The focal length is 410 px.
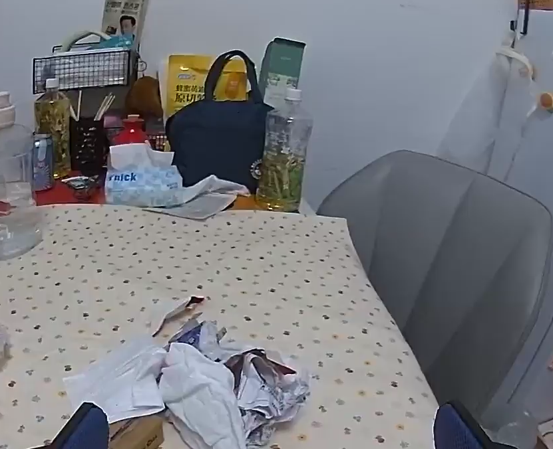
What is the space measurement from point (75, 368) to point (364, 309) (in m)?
0.335

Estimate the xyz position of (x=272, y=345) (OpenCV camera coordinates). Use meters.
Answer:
(-0.004, 0.119, 0.394)

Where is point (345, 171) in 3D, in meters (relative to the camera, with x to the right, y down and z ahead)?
(0.210, -0.167, 1.238)

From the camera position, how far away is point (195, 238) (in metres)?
0.607

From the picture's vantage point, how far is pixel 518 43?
1085 millimetres

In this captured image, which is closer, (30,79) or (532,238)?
(532,238)

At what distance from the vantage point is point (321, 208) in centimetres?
82.0

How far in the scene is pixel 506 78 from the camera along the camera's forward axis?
114.1cm

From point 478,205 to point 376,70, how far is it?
0.616 m

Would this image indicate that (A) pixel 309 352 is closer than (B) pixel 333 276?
Yes

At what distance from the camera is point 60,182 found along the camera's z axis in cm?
81.3

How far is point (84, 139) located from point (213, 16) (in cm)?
47.2

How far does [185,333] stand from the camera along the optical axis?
33.4 cm

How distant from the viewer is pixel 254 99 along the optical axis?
2.858ft

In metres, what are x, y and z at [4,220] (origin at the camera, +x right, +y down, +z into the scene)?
(-0.364, -0.019, 0.464)

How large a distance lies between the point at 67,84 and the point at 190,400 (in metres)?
0.893

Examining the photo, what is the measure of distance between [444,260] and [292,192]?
310 mm

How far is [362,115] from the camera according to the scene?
117.8 cm

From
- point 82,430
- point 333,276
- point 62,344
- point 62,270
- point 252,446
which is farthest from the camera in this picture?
point 333,276

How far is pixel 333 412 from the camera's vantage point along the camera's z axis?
0.319 meters

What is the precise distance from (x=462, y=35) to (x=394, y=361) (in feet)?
3.763

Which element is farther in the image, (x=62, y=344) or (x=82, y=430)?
(x=62, y=344)

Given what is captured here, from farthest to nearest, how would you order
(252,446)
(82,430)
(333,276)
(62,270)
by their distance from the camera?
(333,276)
(62,270)
(252,446)
(82,430)
